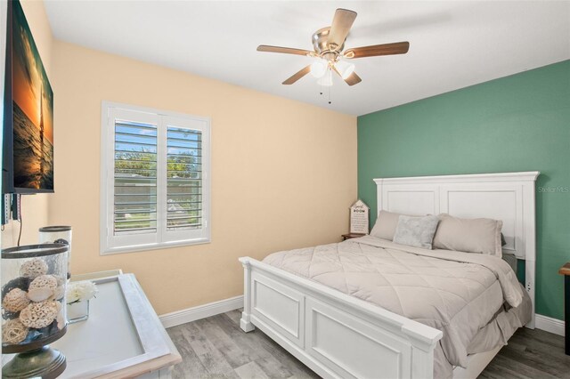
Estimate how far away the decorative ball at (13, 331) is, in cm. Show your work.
Opposite edges: (2, 331), (28, 331)
Physical size ≈ 6.9 cm
Apparent size = 28 − 2 = 26 px
Focal length ≈ 290 px
Depth = focal length × physical size ÷ apparent size = 290 × 6.9 ÷ 26 = 77.0 cm
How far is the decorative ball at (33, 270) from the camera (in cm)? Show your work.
Opposite edges: (19, 269), (48, 269)
Physical size ≈ 7.7 cm
Apparent size = 48 − 19 = 29 px
Depth = focal length × physical size ÷ apparent size = 290 × 7.7 ÷ 29 = 77.0 cm
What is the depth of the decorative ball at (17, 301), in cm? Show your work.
Opposite edges: (2, 300), (29, 300)
Physical size ≈ 7.2 cm
Apparent size = 29 − 2 = 27 px
Depth = focal length × physical size ÷ apparent size = 290 × 7.2 ÷ 27 = 77.3 cm
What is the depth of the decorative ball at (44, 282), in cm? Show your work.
Opposite edges: (29, 283), (57, 282)
Physical size ≈ 7.8 cm
Apparent size = √((57 − 29)² + (283 − 282)²) = 28 px
Depth = focal length × physical size ÷ apparent size = 290 × 7.8 ÷ 28 = 80.8 cm
